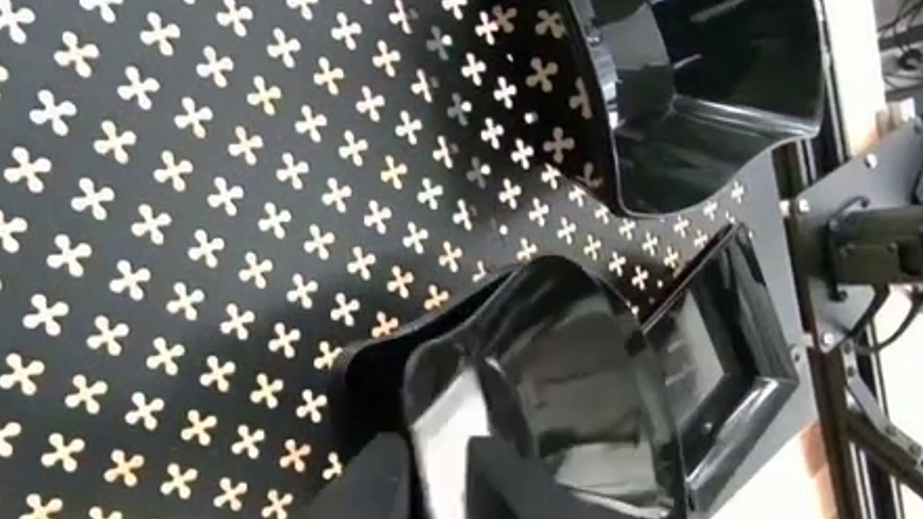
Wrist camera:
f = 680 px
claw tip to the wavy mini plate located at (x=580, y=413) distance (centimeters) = 6
